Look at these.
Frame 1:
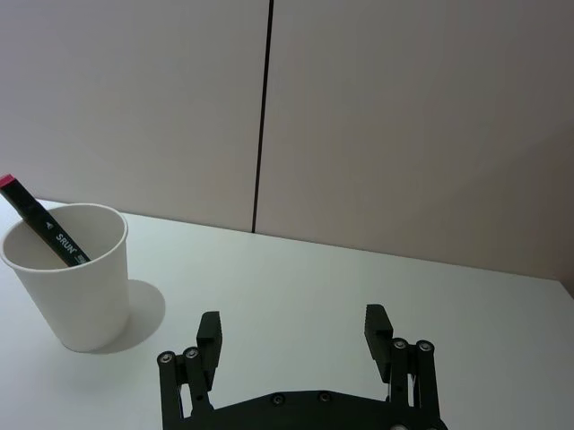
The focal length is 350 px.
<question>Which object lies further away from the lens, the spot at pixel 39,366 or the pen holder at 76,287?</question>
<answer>the spot at pixel 39,366</answer>
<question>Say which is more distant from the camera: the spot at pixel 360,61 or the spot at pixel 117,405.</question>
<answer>the spot at pixel 360,61</answer>
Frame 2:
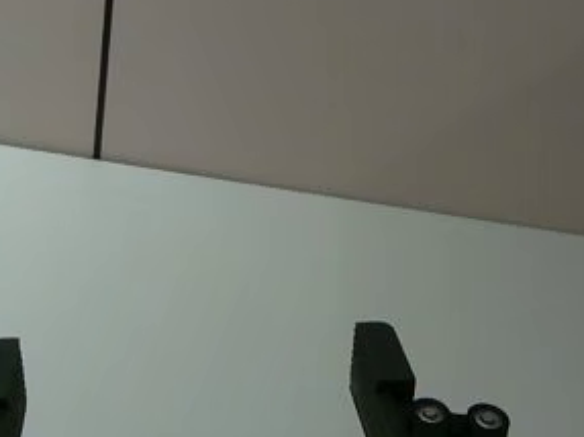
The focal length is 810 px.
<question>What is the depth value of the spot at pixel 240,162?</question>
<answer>478 mm</answer>
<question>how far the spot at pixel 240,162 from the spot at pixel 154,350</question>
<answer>138 mm</answer>
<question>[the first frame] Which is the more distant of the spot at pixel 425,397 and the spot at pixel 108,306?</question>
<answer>the spot at pixel 108,306</answer>
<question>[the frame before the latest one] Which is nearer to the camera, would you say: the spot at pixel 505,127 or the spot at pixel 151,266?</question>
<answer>the spot at pixel 505,127</answer>
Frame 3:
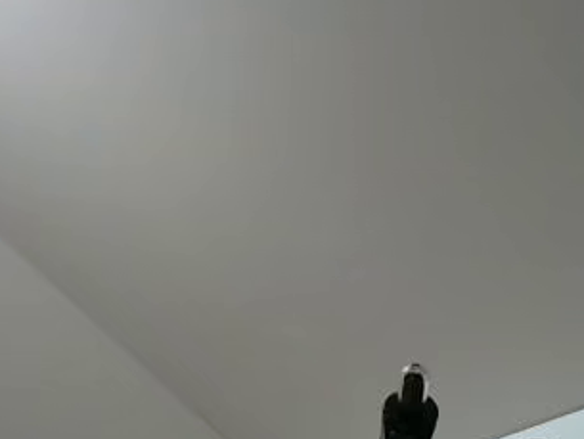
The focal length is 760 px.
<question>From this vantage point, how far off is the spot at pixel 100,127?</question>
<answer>792 mm</answer>
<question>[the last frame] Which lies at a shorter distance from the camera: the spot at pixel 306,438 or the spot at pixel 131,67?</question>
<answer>the spot at pixel 131,67</answer>
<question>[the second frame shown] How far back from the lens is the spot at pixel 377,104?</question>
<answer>451 mm</answer>
